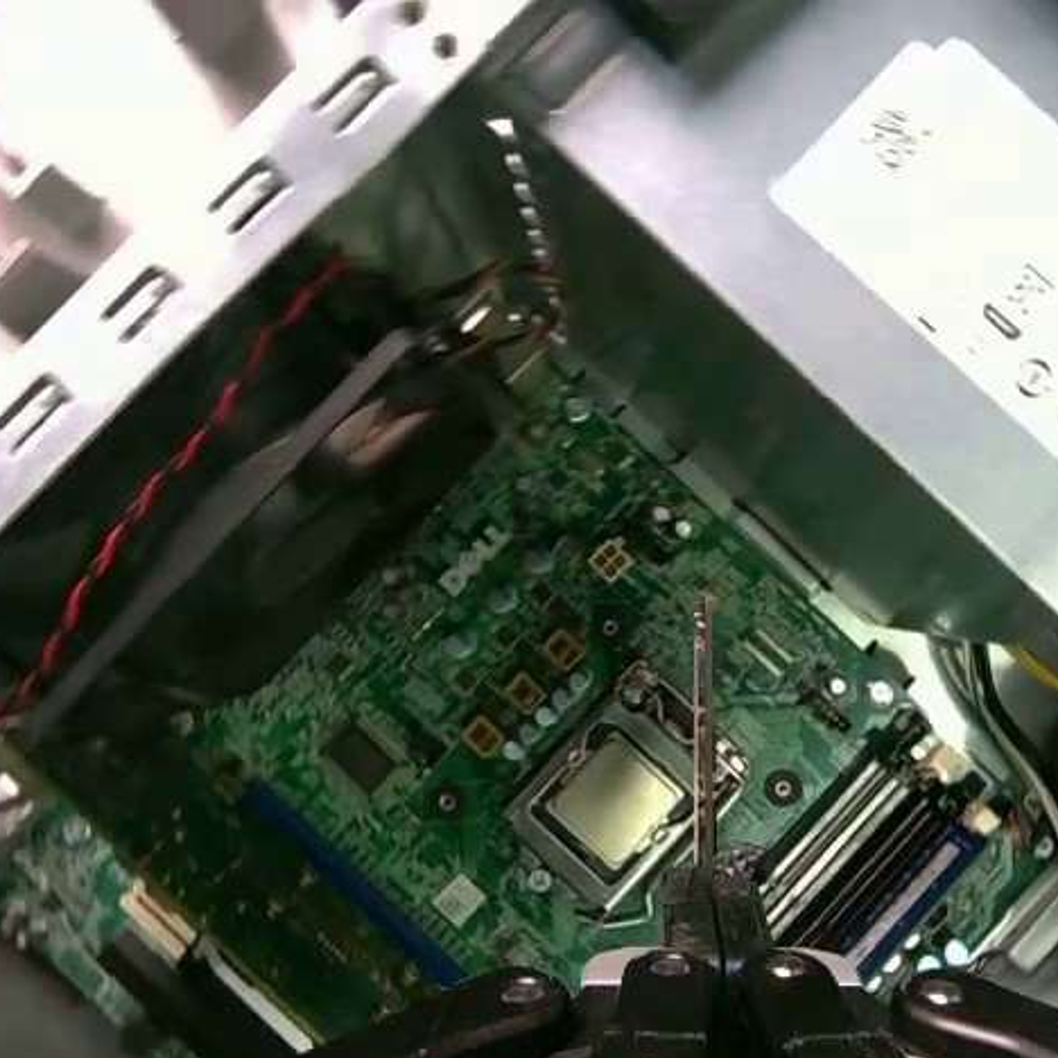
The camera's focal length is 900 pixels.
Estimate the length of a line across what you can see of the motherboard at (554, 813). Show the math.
Real span ~ 18.3 cm
Opposite edges: (295, 1020), (815, 606)
Span in the image = sqrt((815 - 295)**2 + (1020 - 606)**2) = 665 px
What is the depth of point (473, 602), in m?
0.286
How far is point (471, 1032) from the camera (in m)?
0.091
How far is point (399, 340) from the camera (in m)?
0.144
